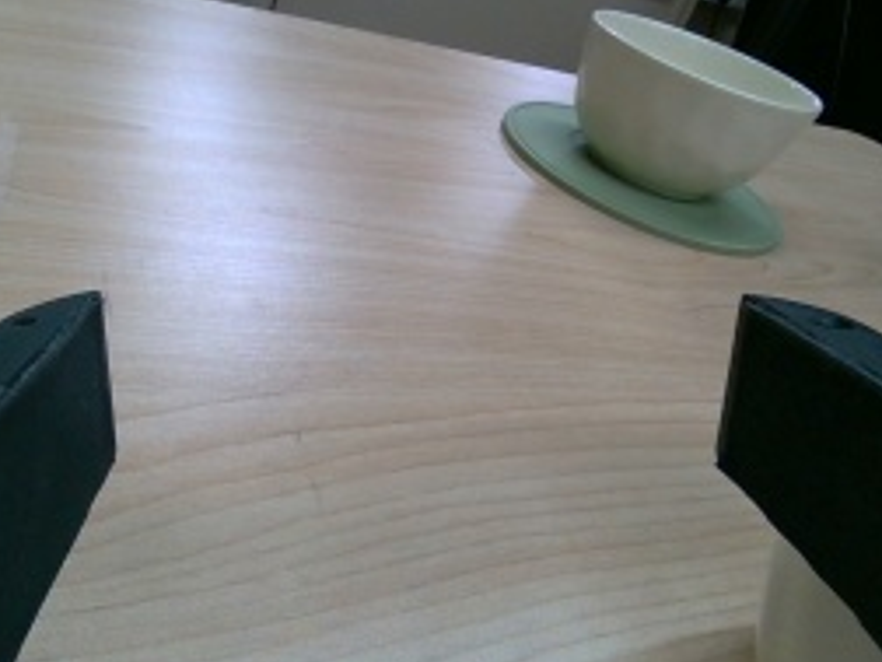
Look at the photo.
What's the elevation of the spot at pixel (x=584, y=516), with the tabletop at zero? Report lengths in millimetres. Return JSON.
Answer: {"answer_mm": 0}
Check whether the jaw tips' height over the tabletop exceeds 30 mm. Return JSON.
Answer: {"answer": true}
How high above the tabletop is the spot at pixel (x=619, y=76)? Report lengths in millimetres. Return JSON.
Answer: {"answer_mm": 55}
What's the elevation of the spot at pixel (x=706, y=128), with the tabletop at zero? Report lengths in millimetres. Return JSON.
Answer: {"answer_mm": 50}
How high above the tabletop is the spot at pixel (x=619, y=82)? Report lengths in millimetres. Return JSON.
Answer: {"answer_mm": 53}
